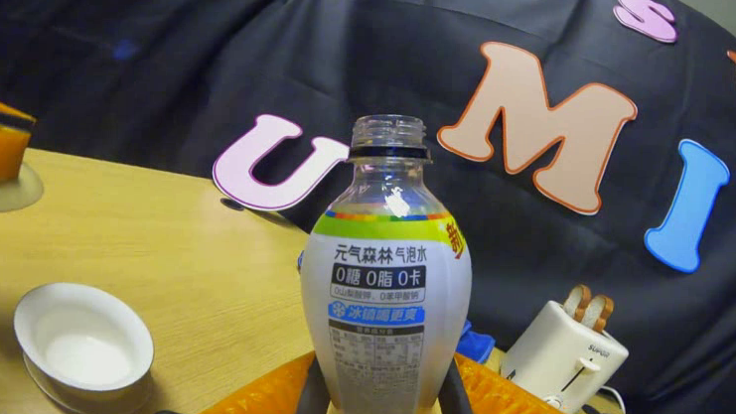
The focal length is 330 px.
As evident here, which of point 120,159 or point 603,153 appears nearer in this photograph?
point 603,153

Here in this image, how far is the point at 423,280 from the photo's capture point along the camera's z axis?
9.0cm

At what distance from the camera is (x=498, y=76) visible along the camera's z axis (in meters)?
0.616

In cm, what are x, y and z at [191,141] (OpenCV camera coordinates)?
(-53.0, -22.4, 83.2)

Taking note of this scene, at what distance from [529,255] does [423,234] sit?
61.6 centimetres

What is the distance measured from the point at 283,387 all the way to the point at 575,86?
2.545 feet

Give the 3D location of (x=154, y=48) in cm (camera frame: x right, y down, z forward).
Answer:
(-56.9, -47.6, 59.4)

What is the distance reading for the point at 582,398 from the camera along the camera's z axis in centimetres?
30.4

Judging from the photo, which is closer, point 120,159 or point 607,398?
point 607,398

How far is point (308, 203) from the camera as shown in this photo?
0.836 meters

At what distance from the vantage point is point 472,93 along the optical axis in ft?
2.161

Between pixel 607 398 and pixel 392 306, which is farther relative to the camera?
pixel 607 398

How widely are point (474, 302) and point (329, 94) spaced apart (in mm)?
719

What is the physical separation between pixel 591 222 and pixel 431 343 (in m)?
0.639

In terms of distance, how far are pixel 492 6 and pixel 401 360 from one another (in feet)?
3.033

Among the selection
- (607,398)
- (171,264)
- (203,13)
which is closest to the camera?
(171,264)

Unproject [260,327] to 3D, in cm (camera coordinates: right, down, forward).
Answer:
(-12.7, 15.6, 33.3)

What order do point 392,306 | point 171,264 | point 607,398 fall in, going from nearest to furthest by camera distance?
point 392,306
point 171,264
point 607,398

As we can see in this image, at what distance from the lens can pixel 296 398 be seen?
3.77 inches

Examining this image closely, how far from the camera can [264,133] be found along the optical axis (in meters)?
0.848

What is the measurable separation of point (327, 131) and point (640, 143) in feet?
2.595

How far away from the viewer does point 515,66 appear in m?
0.602

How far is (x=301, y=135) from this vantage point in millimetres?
870
